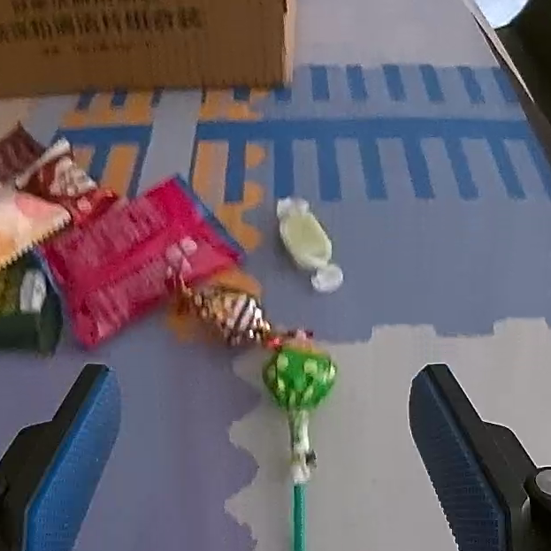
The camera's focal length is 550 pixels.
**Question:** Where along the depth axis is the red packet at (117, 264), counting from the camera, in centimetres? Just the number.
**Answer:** 21.9

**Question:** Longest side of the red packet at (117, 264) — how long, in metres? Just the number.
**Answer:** 0.074

